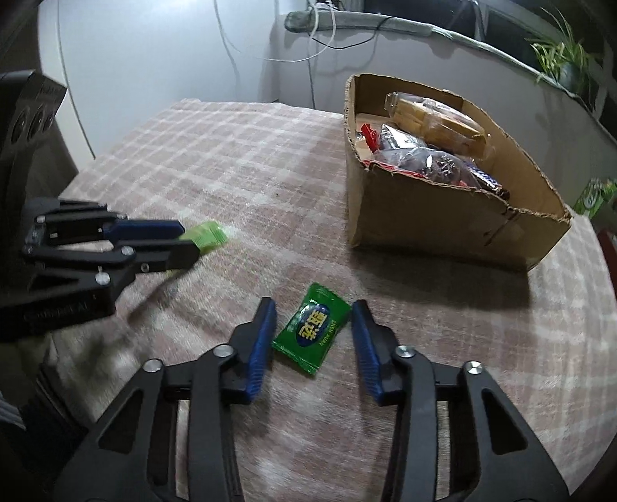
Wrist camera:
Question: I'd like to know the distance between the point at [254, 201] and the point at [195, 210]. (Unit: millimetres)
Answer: 48

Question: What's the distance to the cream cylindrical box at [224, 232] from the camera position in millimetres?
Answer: no cream cylindrical box visible

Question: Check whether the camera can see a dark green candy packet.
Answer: yes

